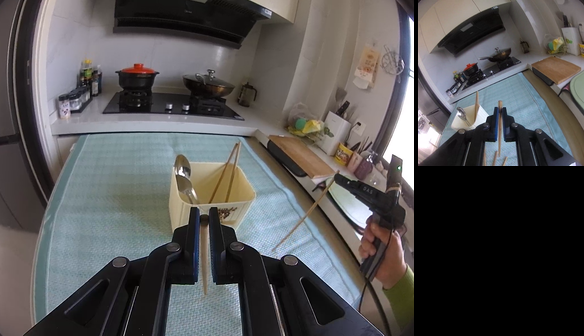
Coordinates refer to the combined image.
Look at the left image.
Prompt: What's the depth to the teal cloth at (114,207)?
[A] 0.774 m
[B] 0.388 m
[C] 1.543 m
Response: B

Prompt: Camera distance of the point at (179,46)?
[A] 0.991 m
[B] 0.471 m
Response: A

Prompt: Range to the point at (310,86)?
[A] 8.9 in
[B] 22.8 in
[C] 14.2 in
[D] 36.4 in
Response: D

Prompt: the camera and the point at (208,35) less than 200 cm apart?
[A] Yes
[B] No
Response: A

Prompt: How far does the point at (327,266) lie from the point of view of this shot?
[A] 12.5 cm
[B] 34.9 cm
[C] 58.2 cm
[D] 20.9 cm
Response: B

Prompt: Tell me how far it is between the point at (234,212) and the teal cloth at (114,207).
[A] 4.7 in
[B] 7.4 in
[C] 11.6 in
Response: C

